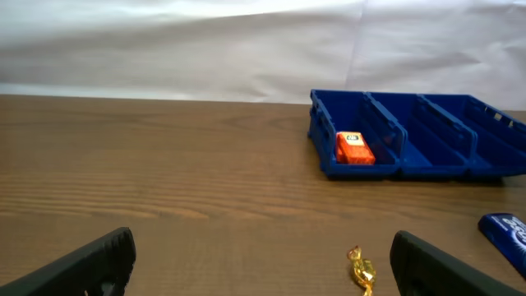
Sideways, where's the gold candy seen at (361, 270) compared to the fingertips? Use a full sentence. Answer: The side-to-side move that centers the gripper on the gold candy seen at (361, 270) is 93 millimetres to the right.
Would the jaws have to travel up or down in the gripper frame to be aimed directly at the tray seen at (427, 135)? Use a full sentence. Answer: In gripper coordinates, pointing straight at the tray seen at (427, 135) requires the gripper to move down.
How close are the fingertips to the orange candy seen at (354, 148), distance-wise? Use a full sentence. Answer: The distance separating the orange candy seen at (354, 148) from the fingertips is 316 millimetres.
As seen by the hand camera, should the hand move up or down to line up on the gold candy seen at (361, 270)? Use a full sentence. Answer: Per the wrist feed, pointing the jaws at the gold candy seen at (361, 270) needs a move down.
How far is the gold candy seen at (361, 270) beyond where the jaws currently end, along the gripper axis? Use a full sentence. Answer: The gold candy seen at (361, 270) lies ahead of the gripper tips, along the gripper axis, by 112 millimetres.
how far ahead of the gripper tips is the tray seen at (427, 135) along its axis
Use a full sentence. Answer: The axial distance from the jaws to the tray seen at (427, 135) is 349 millimetres.
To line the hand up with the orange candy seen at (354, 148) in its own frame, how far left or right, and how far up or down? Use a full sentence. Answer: The in-plane displacement from the gripper axis to the orange candy seen at (354, 148) amounts to 121 millimetres to the right and 95 millimetres down.
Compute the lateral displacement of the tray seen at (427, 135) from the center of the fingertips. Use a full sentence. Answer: Laterally, the tray seen at (427, 135) lies away from the gripper tips by 261 millimetres to the right.
